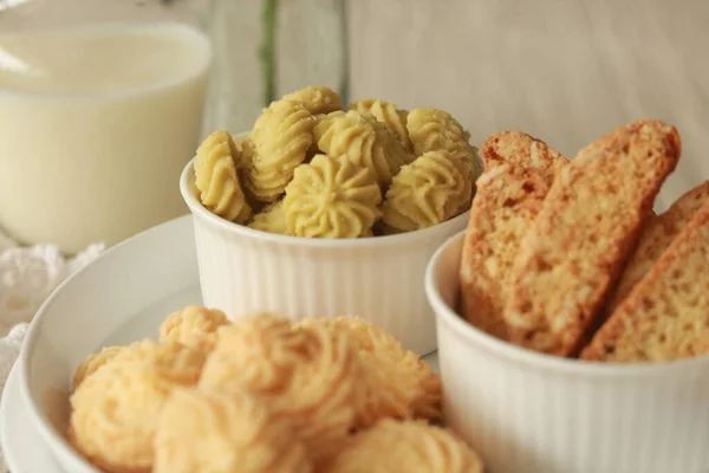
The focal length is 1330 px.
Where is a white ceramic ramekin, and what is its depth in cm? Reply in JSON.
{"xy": [319, 273], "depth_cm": 40.7}
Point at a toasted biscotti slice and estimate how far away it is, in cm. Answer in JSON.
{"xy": [586, 234], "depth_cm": 34.6}
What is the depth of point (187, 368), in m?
0.339
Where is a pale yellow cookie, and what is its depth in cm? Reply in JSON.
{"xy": [292, 376], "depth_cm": 32.8}
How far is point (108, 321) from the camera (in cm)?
43.0
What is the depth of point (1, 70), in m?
0.545
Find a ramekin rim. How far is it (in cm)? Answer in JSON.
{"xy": [303, 240], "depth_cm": 39.9}
